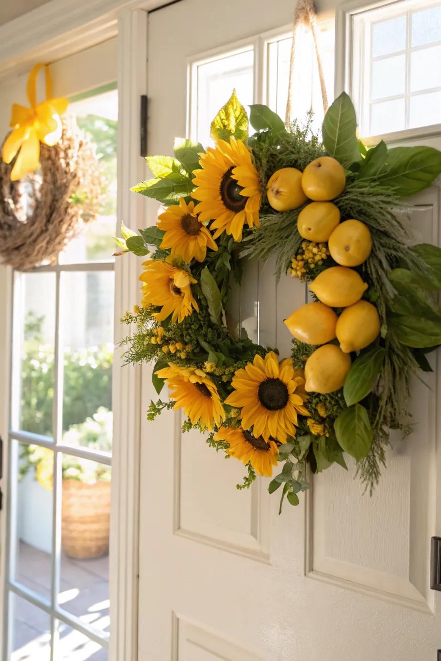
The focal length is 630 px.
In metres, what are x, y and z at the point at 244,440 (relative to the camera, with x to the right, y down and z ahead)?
(0.04, 0.17, 0.94)

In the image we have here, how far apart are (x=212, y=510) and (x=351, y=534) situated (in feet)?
0.95

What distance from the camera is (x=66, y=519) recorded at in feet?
5.18

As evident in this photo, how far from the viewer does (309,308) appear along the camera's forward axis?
84cm

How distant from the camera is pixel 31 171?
153 centimetres

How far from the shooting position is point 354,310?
812 millimetres

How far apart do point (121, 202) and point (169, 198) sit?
28cm

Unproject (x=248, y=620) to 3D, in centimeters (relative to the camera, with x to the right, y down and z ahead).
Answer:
(5, 52, 111)

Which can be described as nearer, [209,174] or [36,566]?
[209,174]

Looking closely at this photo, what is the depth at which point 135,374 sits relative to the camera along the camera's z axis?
1.27 metres

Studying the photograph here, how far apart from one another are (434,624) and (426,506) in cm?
16

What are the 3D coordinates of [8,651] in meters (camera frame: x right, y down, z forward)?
(-0.57, 0.86, 1.68)

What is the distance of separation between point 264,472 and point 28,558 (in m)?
1.02

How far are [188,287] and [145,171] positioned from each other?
1.36 feet

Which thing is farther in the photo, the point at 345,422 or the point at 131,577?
the point at 131,577

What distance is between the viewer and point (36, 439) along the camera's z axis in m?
1.62

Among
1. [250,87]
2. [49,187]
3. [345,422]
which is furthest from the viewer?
[49,187]

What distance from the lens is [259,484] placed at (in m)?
1.11

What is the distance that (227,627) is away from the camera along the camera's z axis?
3.73ft

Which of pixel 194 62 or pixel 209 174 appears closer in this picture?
pixel 209 174

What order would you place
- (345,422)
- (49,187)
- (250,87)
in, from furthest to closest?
(49,187)
(250,87)
(345,422)

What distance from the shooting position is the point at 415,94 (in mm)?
927

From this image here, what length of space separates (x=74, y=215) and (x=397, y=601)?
106 centimetres
